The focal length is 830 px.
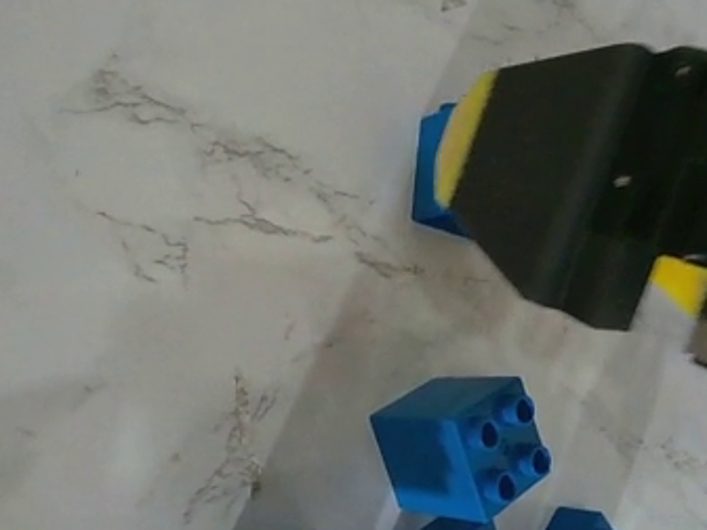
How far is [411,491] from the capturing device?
0.848 ft

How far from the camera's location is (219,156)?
24.2cm

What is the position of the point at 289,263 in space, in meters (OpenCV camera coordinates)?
(-0.019, -0.001, 0.252)

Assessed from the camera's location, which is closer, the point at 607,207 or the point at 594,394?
the point at 607,207

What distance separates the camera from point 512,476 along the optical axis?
24.0 cm

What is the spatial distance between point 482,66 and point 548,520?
0.565 feet

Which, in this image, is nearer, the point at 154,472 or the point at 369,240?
the point at 154,472

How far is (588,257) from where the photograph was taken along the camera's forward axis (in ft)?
0.577

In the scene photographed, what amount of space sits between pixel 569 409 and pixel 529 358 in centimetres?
2.9

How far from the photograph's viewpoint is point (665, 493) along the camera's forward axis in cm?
35.3

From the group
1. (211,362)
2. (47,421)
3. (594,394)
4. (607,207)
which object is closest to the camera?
(607,207)

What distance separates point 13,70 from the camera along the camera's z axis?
0.683 feet

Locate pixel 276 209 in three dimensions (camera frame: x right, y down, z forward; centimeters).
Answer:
(-2.3, -1.7, 25.2)

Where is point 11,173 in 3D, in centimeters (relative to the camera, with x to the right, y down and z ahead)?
(-8.5, -2.3, 20.5)

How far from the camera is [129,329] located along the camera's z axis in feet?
0.721

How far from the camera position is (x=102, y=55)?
223 millimetres

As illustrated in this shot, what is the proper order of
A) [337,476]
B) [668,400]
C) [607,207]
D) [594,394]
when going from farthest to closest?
1. [668,400]
2. [594,394]
3. [337,476]
4. [607,207]

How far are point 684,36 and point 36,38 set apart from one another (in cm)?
32.9

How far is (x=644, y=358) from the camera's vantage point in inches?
14.03

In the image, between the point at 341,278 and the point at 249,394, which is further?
the point at 341,278

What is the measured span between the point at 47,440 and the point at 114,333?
31mm

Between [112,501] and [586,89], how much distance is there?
0.499 feet

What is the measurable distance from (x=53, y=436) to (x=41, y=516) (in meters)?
0.019
